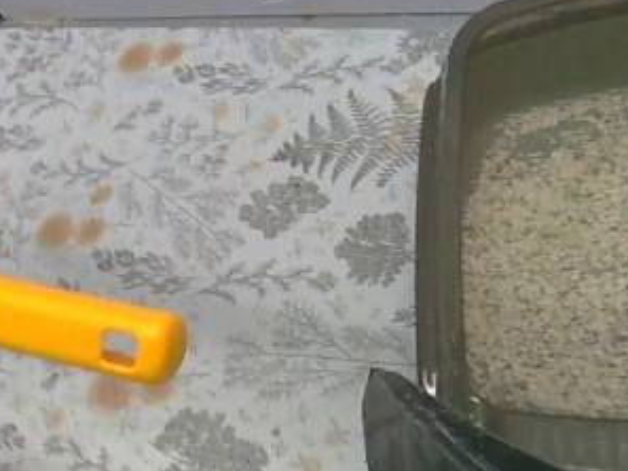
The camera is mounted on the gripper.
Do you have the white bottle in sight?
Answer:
No.
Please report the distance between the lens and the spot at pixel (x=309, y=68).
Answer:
The spot at pixel (x=309, y=68) sits about 0.744 meters away.
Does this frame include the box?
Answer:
Yes.
